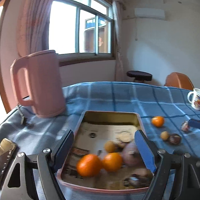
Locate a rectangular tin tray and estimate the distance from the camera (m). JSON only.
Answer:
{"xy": [141, 122], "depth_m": 0.217}

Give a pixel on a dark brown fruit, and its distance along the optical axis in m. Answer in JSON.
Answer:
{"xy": [174, 139], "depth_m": 0.181}

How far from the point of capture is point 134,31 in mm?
2008

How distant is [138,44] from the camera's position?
2.133 meters

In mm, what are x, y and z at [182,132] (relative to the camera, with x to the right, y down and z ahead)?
(262, 102, 217)

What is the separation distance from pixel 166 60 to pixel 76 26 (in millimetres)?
2149

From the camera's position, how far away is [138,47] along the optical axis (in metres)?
2.161

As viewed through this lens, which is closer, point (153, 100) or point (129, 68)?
point (153, 100)

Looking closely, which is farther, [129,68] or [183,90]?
[129,68]

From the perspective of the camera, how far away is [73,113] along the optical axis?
1.091 ft

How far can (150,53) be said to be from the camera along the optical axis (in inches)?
80.92

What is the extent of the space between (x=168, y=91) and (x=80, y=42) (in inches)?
57.28

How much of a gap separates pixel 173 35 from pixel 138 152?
275.3 cm

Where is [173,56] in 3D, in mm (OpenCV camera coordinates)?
(1792, -1113, 1724)

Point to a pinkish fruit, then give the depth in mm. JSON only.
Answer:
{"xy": [130, 155], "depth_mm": 143}

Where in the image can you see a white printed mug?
[197, 98]

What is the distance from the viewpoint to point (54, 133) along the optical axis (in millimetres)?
237

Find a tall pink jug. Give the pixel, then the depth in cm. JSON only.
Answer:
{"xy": [42, 84], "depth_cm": 27.1}

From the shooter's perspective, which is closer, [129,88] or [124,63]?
[129,88]

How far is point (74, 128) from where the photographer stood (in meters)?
0.264

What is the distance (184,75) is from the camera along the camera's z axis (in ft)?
3.570

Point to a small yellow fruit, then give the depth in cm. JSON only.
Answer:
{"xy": [164, 135], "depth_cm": 20.1}

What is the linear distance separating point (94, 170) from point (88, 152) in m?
0.068
